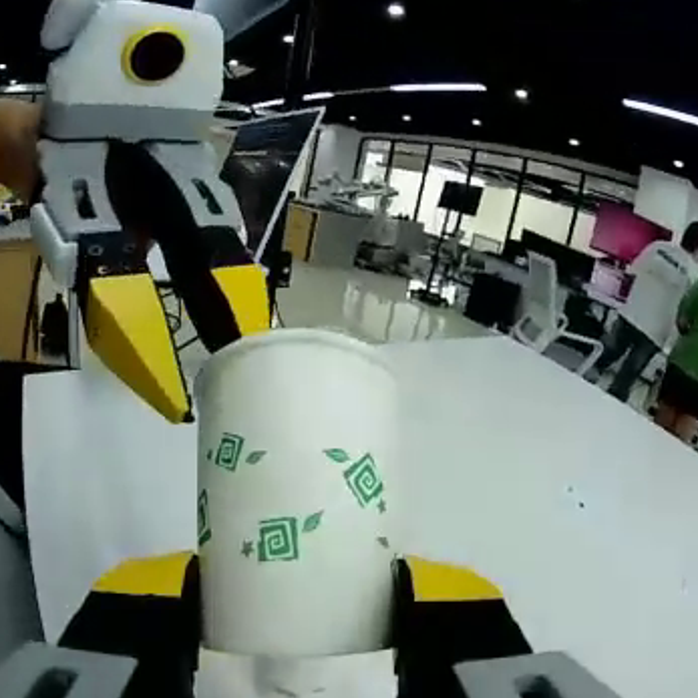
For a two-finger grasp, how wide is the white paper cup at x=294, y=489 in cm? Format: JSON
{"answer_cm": 4.9}
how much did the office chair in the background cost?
i can't tell the chair's price from a photo.
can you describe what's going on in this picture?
a gripper with yellow-tipped fingers is holding a patterned paper cup over a white table, and another robot arm is reaching in from the upper left. behind them is an office or lab space with desks, screens, chairs and a couple of people on the right.
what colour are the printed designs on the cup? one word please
green
